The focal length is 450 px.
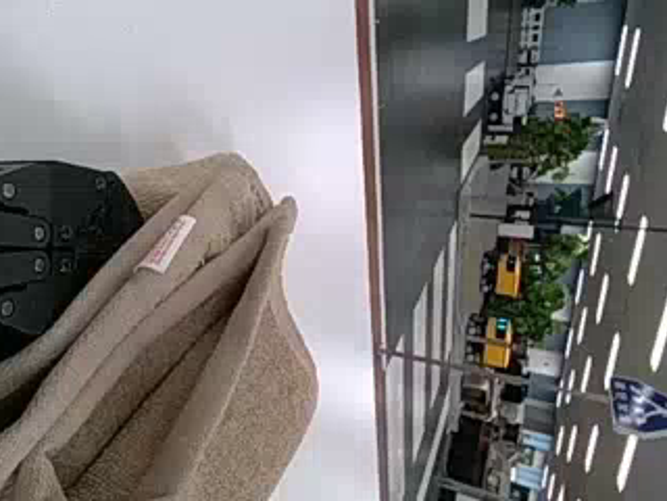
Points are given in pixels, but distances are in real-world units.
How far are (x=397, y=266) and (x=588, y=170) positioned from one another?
34.988 feet

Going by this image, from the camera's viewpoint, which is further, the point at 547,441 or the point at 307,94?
the point at 547,441

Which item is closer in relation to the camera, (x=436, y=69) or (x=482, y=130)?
(x=436, y=69)

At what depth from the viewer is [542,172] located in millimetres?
8533

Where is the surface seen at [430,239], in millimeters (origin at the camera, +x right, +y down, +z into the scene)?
(1078, -131, 5202)

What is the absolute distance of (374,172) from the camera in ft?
10.648

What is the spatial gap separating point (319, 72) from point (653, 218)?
8.701 m

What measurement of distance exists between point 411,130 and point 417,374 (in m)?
2.738

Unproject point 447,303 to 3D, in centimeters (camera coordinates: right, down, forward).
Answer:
(161.8, 76.5, 666.3)

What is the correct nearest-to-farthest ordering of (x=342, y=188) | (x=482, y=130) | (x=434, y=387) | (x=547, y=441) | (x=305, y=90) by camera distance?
(x=305, y=90) < (x=342, y=188) < (x=434, y=387) < (x=482, y=130) < (x=547, y=441)

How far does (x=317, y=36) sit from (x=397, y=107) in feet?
11.226

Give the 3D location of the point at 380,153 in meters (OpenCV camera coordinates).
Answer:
(0.335, -0.710, 3.339)

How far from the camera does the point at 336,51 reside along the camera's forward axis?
0.393 m

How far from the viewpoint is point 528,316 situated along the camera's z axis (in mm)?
10275

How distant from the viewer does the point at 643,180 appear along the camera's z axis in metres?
8.485

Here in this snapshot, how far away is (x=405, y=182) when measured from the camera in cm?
404.2

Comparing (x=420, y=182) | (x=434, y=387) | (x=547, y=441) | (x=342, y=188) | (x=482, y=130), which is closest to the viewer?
(x=342, y=188)

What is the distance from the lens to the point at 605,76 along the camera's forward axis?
41.302 ft

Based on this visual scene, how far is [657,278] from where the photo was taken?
269.85 inches

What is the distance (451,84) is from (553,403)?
9986 mm

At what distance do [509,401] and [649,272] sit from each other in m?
5.303

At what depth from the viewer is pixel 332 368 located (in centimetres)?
46.8
